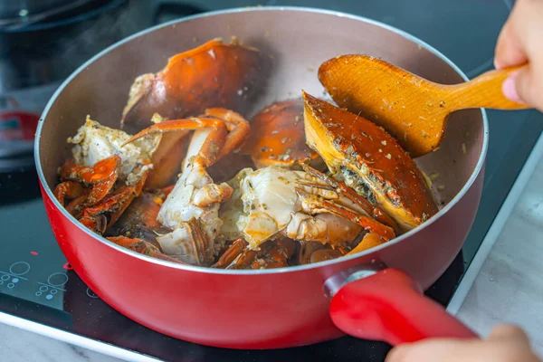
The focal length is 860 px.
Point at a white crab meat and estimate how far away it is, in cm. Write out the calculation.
Position in the image: (281, 210)
Edge pixels: (225, 203), (361, 228)
Size in the image = sqrt((361 - 225)**2 + (228 - 203)**2) = 138 px
Real size ~ 8.5 cm
Depth = focal length * real size / size in the image = 860 * 8.5 / 138 = 53.0 cm
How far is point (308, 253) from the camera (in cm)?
53.8
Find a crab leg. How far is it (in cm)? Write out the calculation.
Position in the image: (194, 124)
Edge pixels: (132, 136), (223, 141)
Size in the image = sqrt((223 - 132)**2 + (141 - 136)**2) = 91 px
Real size ~ 6.3 cm
Depth = focal length * real size / size in the image = 860 * 6.3 / 91 = 59.5 cm
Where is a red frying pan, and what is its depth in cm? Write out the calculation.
Position in the image: (292, 290)
Edge pixels: (35, 141), (462, 242)
Size in the image = sqrt((462 - 35)**2 + (242 - 141)**2) = 439 px
Real size ~ 24.5 cm
Depth = focal length * real size / size in the image = 860 * 24.5 / 439 = 48.0 cm
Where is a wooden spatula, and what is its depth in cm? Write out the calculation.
Position in the image: (407, 97)
Edge pixels: (322, 84), (525, 108)
Size in the image = sqrt((525 - 322)**2 + (108 - 84)**2) = 204 px
Real size ~ 13.2 cm
Depth = focal length * real size / size in the image = 860 * 13.2 / 204 = 55.6 cm
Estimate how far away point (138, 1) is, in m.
0.709
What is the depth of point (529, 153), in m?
0.617
